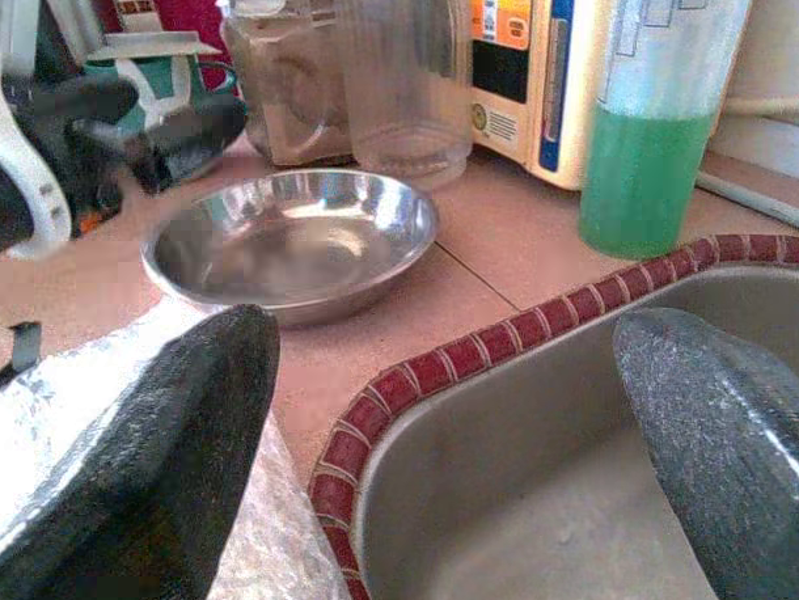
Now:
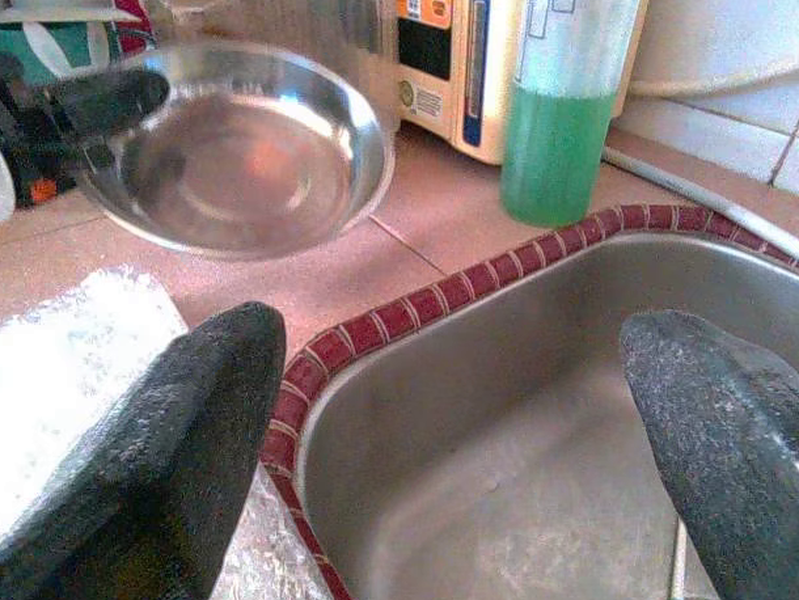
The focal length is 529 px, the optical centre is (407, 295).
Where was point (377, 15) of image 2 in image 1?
[452, 38]
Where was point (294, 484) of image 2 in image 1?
[350, 538]
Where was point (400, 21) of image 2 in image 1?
[474, 44]
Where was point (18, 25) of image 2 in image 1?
[111, 62]
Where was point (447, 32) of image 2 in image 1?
[524, 53]
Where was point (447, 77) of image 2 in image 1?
[523, 100]
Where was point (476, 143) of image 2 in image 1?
[553, 168]
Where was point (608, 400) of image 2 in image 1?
hidden
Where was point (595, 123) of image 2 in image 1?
[689, 146]
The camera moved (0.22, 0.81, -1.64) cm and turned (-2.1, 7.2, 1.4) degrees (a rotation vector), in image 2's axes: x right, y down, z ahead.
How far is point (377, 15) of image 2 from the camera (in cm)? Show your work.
In image 1: (452, 38)
Lens distortion: small
Corrected for the turn = (452, 38) rotated by (2.1, -7.2, -1.4) degrees = (379, 14)
Parallax in x = 379 - 377 = 2 px, too small to triangulate
Depth: about 37.3 cm
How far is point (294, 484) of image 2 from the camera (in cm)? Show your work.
In image 1: (350, 538)
Lens distortion: small
Corrected for the turn = (350, 538) rotated by (2.1, -7.2, -1.4) degrees = (289, 522)
Parallax in y = 522 - 484 = 38 px
Pixels from centre = 522 - 295 = 227 px
Depth = (focal length * move down - pixels from centre * move ahead) / parallax = (529 * 0.81 - 227 * (-1.64)) / 38 = (428.49 - (-372.28)) / 38 = 800.77 / 38 = 21.1 cm
